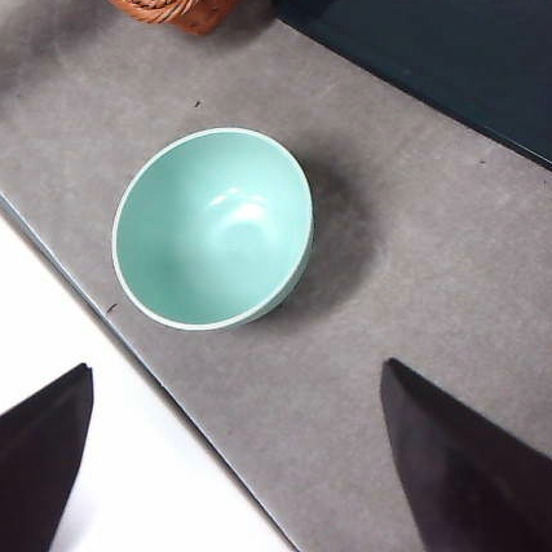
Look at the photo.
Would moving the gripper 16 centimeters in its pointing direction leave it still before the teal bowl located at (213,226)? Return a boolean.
True
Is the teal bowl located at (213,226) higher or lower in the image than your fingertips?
Higher.
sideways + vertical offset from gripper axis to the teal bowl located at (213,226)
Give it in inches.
Left by 0.6 inches, then down by 2.3 inches.
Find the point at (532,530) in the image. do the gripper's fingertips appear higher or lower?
Higher.
